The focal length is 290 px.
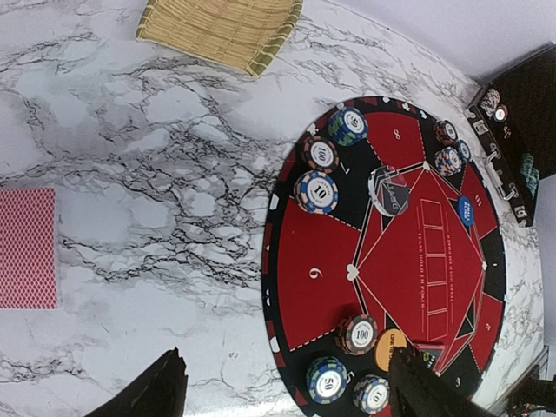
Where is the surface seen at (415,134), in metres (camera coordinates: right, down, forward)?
(0.191, -0.116, 0.384)

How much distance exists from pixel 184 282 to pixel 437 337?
317mm

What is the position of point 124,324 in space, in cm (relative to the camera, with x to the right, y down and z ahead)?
(-12.3, 8.5, 19.4)

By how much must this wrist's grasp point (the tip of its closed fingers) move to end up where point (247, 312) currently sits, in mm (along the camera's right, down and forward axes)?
(-31, 29, 144)

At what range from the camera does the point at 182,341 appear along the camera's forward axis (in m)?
0.21

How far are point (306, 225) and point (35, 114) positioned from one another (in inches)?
10.95

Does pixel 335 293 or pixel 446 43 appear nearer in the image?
pixel 335 293

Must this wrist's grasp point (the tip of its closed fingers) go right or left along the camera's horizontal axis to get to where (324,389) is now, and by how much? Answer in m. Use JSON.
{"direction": "right", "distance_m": 0.036}

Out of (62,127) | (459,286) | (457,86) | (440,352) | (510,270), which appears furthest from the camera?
(457,86)

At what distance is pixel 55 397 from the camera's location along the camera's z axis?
15.2 cm

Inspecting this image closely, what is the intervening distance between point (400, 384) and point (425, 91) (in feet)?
1.60

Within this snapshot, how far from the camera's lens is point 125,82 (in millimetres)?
230

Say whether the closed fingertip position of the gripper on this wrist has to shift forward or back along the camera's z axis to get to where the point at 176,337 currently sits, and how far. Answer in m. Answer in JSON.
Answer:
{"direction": "forward", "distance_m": 0.116}

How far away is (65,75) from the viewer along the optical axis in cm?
20.4

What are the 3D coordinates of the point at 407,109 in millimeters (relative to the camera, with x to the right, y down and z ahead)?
(185, -157, 392)

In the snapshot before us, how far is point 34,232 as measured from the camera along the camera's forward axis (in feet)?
0.53

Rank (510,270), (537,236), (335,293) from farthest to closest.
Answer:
1. (537,236)
2. (510,270)
3. (335,293)

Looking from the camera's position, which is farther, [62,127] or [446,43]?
[446,43]

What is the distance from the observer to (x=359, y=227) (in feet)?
0.99

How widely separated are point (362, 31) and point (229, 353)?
1.568 ft

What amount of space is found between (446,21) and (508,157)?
0.33 m

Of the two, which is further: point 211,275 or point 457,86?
point 457,86

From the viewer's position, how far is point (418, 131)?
38.9 centimetres

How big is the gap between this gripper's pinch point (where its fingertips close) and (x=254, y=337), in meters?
0.15

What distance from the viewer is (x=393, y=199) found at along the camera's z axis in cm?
32.4

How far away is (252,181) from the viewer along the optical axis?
0.869 ft

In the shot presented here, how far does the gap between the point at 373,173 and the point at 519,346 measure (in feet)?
1.75
